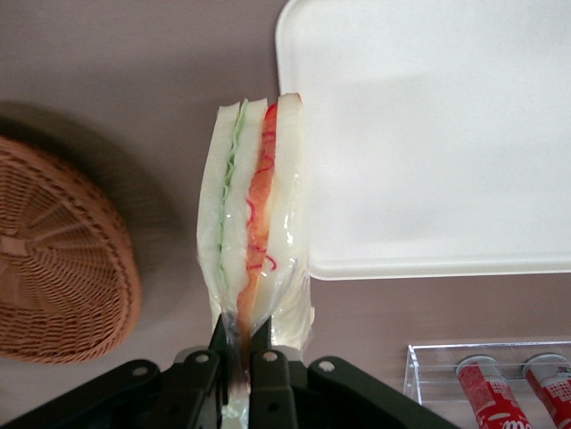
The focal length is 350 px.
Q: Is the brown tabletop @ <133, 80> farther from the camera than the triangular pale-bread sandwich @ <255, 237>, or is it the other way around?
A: The brown tabletop
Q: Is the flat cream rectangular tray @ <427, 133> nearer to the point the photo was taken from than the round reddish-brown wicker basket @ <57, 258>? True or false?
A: True
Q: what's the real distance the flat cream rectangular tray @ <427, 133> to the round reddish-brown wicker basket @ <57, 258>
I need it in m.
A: 0.396 metres
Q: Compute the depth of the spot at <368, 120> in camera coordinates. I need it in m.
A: 0.295 metres
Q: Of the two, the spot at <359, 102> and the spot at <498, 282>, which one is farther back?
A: The spot at <498, 282>
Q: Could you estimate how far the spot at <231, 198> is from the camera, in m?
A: 0.148 metres
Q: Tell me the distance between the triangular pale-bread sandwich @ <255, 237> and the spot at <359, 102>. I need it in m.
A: 0.194 metres
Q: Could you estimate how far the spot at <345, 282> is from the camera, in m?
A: 0.395 metres
